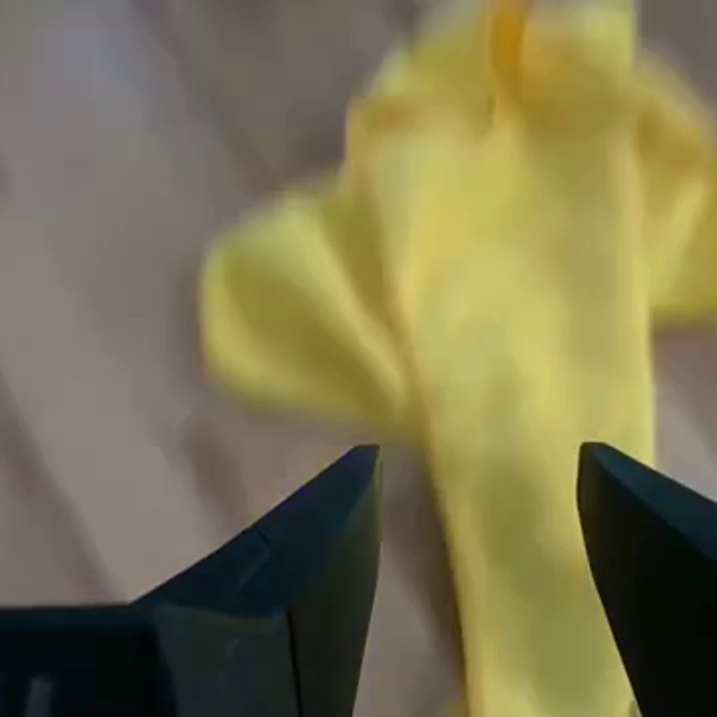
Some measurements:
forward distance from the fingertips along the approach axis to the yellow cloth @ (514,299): 149 mm
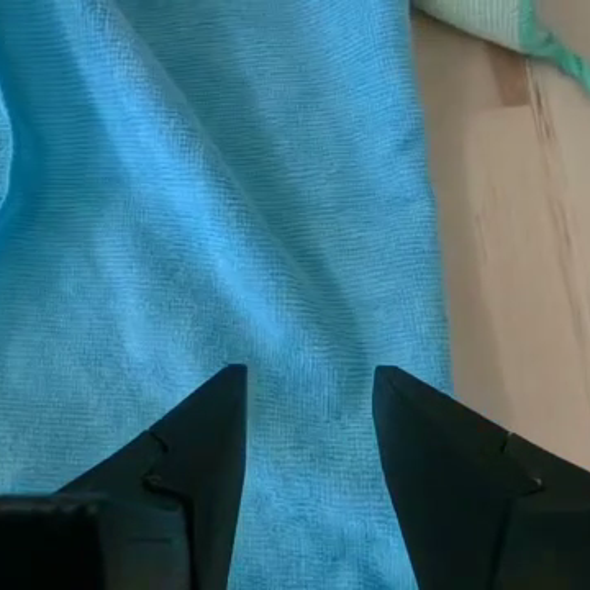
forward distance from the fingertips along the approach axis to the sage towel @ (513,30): 135 mm
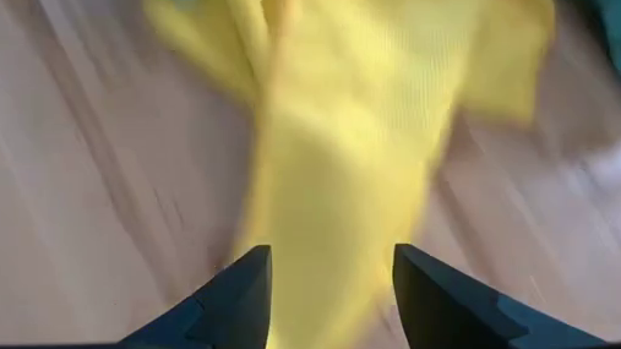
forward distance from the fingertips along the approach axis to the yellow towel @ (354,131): 90 mm
